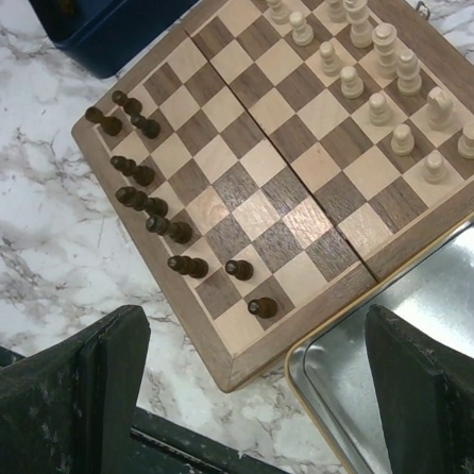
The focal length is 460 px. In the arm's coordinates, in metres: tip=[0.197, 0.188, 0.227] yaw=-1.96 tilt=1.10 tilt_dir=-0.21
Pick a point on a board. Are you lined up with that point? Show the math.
Board: at (288, 183)
Where the gripper would land if lowered straight down: (361, 334)
Error right in the image ≈ -0.044 m
Error up in the image ≈ 0.114 m
Image right, in the arm's axes = (cos(yaw), sin(yaw)) = (cos(-1.96), sin(-1.96)) = (-0.379, -0.925)
Image up, in the arm's axes = (-sin(yaw), cos(yaw)) = (0.925, -0.379)
Move = error right × image right + error up × image up = -0.044 × (-0.379, -0.925) + 0.114 × (0.925, -0.379) = (0.122, -0.003) m
Goal = tip + move = (0.197, 0.188) + (0.122, -0.003) = (0.319, 0.185) m
Length of the move = √(0.122² + (-0.003)²) = 0.122 m
Lined up (within 0.02 m)? 0.122 ≥ 0.02, so no
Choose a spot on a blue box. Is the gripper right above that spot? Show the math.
Blue box: at (113, 27)
Where the gripper would land if lowered straight down: (361, 334)
Error right in the image ≈ -0.199 m
Error up in the image ≈ 0.274 m
Image right, in the arm's axes = (cos(yaw), sin(yaw)) = (cos(-1.96), sin(-1.96)) = (-0.379, -0.925)
Image up, in the arm's axes = (-sin(yaw), cos(yaw)) = (0.925, -0.379)
Move = error right × image right + error up × image up = -0.199 × (-0.379, -0.925) + 0.274 × (0.925, -0.379) = (0.329, 0.080) m
Goal = tip + move = (0.197, 0.188) + (0.329, 0.080) = (0.526, 0.268) m
Length of the move = √(0.329² + 0.080²) = 0.339 m
Lined up (within 0.02 m)? 0.339 ≥ 0.02, so no
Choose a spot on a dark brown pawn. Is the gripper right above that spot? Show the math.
Dark brown pawn: at (238, 268)
Where the gripper would land if lowered straight down: (361, 334)
Error right in the image ≈ -0.078 m
Error up in the image ≈ 0.047 m
Image right, in the arm's axes = (cos(yaw), sin(yaw)) = (cos(-1.96), sin(-1.96)) = (-0.379, -0.925)
Image up, in the arm's axes = (-sin(yaw), cos(yaw)) = (0.925, -0.379)
Move = error right × image right + error up × image up = -0.078 × (-0.379, -0.925) + 0.047 × (0.925, -0.379) = (0.073, 0.054) m
Goal = tip + move = (0.197, 0.188) + (0.073, 0.054) = (0.270, 0.242) m
Length of the move = √(0.073² + 0.054²) = 0.091 m
Lined up (within 0.02 m)? 0.091 ≥ 0.02, so no
